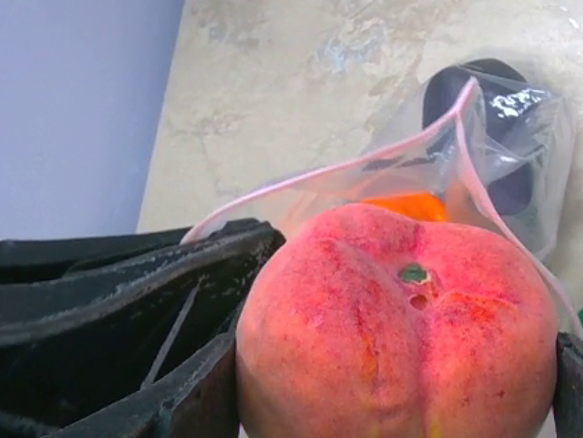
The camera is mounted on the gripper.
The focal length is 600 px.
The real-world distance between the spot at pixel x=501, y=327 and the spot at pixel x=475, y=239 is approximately 1 inch.
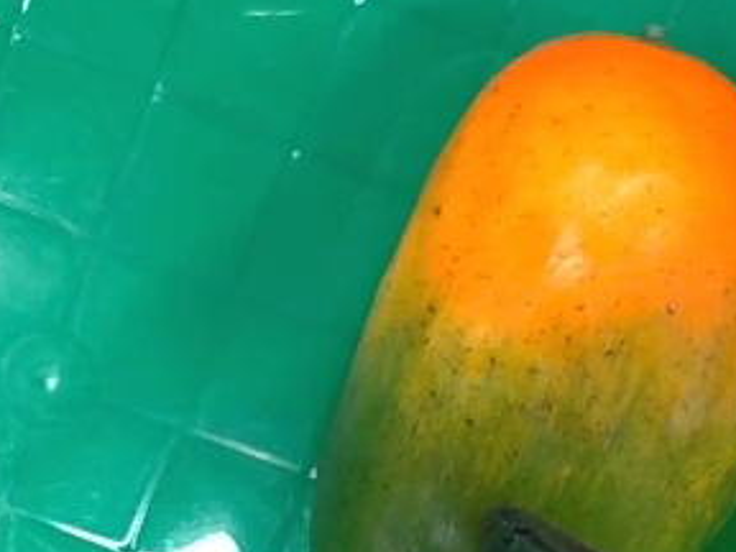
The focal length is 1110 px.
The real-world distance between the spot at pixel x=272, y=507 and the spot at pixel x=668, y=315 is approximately 3 inches.
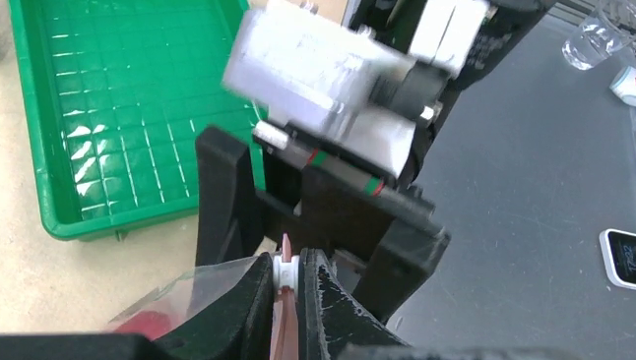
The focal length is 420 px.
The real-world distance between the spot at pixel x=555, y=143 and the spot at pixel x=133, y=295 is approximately 24 inches.
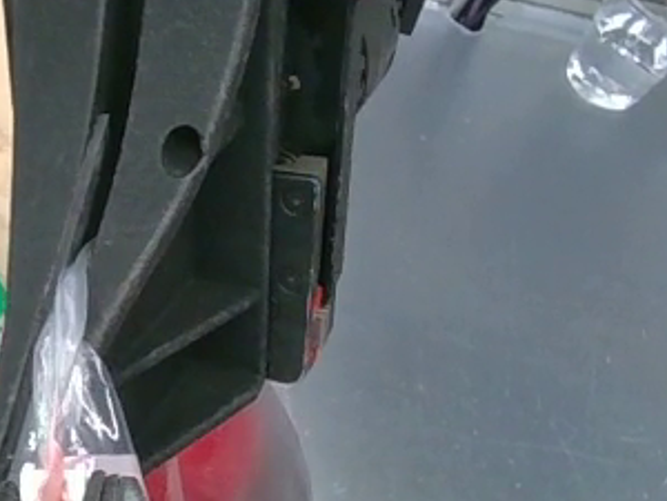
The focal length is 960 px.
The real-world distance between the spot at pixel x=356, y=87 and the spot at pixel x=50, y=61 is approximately 3 inches.
